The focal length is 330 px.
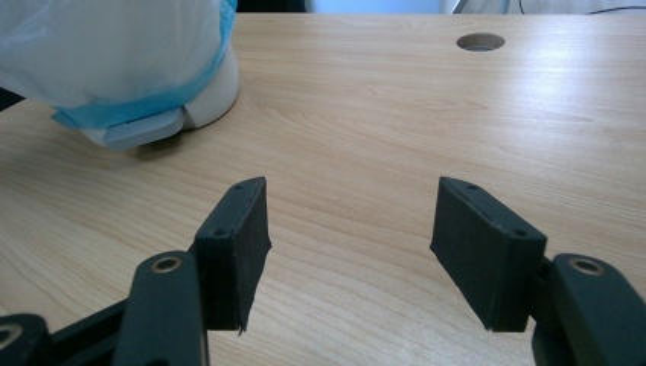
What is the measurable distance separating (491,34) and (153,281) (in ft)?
1.418

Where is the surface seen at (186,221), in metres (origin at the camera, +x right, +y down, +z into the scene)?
(-0.098, 0.028, 0.239)

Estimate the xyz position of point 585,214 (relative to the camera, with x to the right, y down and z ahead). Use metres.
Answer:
(0.155, 0.019, 0.193)

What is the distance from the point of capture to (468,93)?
0.300m

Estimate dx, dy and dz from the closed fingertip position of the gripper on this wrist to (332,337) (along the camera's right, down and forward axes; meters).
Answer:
(-0.004, 0.072, 0.055)

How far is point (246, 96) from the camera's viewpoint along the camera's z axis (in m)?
0.362

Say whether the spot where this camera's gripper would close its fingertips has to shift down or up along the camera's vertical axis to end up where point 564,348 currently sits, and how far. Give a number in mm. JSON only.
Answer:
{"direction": "down", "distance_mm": 25}

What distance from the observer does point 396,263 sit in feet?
0.624

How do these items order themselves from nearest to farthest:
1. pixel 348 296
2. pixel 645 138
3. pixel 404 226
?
pixel 348 296, pixel 404 226, pixel 645 138

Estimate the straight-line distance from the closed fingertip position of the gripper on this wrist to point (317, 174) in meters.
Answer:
0.142

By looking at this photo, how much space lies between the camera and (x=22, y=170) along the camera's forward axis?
32.6 cm

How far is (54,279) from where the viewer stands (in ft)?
0.721

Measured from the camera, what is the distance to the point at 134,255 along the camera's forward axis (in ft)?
0.732

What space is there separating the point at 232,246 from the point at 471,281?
0.059 metres

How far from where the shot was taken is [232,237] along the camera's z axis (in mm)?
70

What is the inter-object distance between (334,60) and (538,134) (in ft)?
0.774

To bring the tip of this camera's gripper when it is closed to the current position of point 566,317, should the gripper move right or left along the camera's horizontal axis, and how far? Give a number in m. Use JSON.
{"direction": "right", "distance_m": 0.034}

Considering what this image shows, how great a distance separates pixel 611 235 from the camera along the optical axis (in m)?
0.181

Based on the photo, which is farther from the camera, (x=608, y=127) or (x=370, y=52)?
(x=370, y=52)

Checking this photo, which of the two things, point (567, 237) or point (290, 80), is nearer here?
point (567, 237)

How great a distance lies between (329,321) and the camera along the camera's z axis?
0.173 m

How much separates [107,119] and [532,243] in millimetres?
330

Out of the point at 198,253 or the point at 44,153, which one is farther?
the point at 44,153

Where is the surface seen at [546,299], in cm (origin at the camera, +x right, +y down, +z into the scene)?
(4.6, 2.4, 6.7)

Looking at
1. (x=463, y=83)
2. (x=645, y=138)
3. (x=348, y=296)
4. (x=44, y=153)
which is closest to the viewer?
(x=348, y=296)

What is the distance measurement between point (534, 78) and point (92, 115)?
39.5 centimetres

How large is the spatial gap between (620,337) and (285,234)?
182 millimetres
